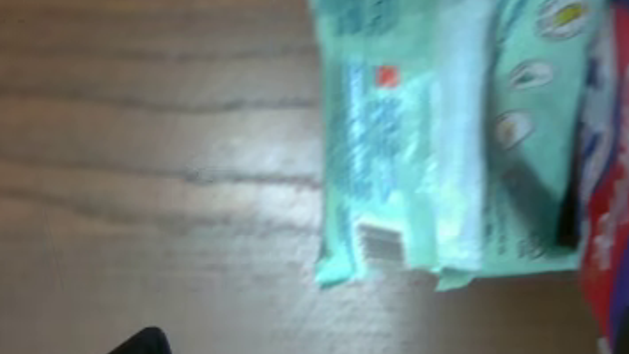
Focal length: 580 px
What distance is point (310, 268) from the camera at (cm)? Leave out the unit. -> 20.6
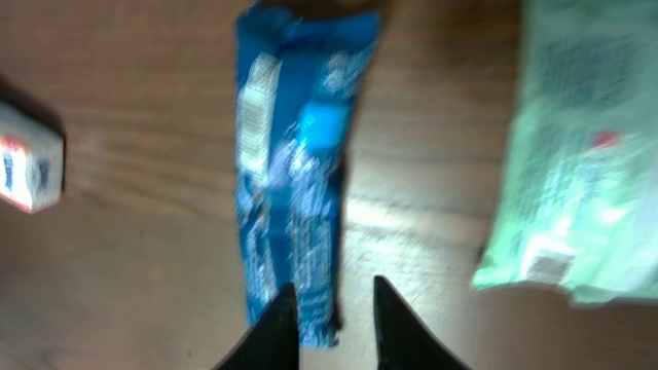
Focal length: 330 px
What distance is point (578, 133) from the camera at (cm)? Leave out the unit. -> 10.6
